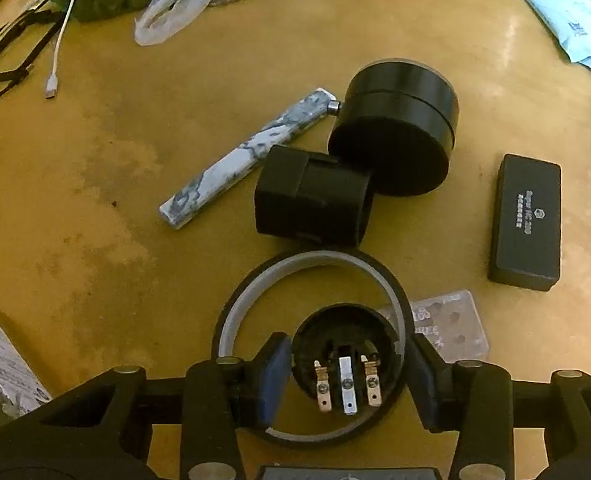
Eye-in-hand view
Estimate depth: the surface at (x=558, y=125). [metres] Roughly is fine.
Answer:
0.24
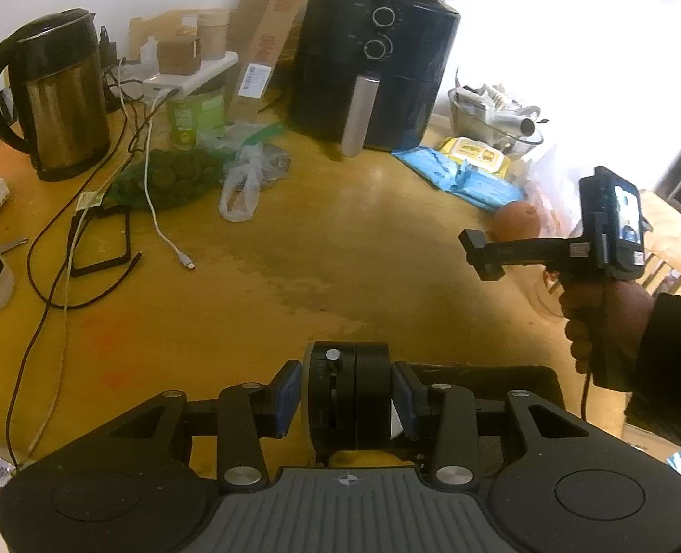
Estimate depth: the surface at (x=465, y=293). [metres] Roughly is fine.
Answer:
0.44
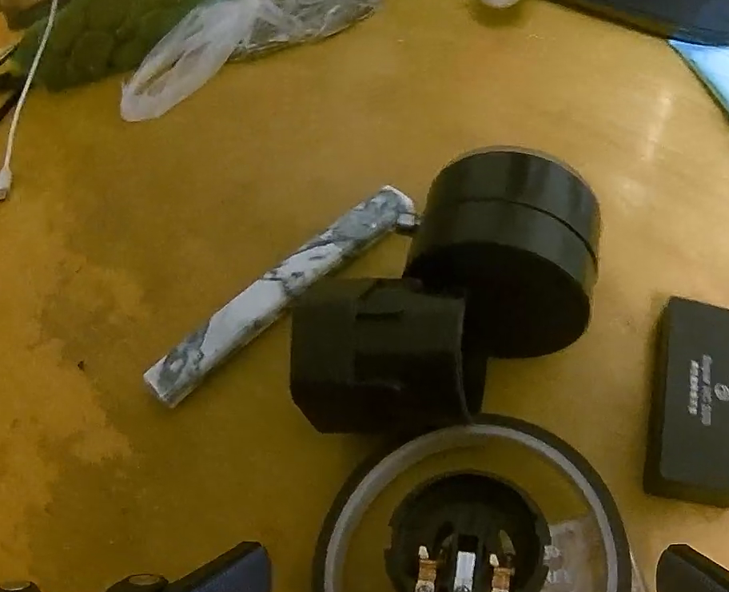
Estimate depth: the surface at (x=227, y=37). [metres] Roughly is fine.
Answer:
0.33
